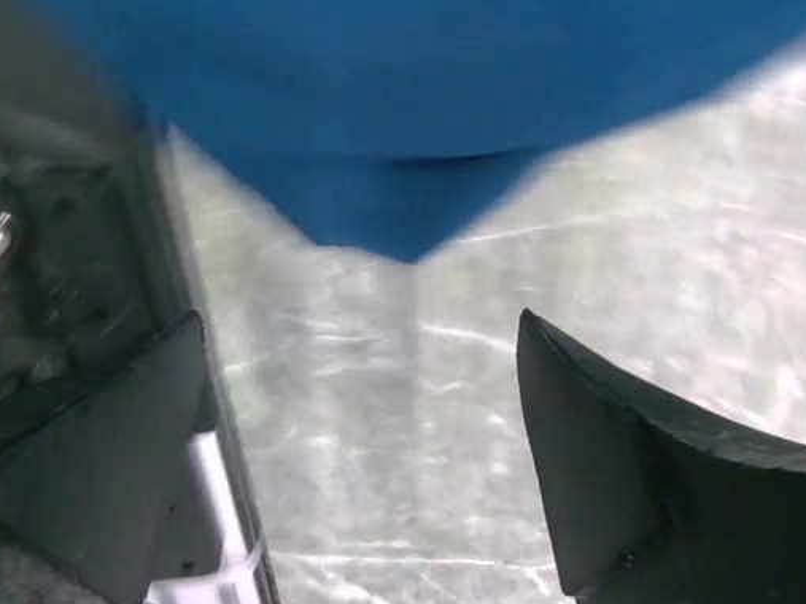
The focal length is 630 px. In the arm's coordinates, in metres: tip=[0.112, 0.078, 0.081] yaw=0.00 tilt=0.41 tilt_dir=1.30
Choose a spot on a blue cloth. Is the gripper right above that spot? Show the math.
Blue cloth: at (375, 42)
Where the gripper would land: (342, 204)
Gap right in the picture ≈ 0.012 m
Gap up in the picture ≈ 0.054 m
Picture right, in the arm's axes = (cos(yaw), sin(yaw)) = (cos(0.00), sin(0.00)) = (1.000, 0.000)
Picture up, in the arm's axes = (-sin(yaw), cos(yaw)) = (0.000, 1.000)
Move = gap right * picture right + gap up * picture up = 0.012 * (1.000, 0.000) + 0.054 * (0.000, 1.000) = (0.012, 0.054) m
Target = tip + move = (0.112, 0.078) + (0.012, 0.054) = (0.124, 0.132) m
Length of the move = sqrt(0.012^2 + 0.054^2) = 0.055 m
Lined up (within 0.02 m)? 0.055 >= 0.02, so no
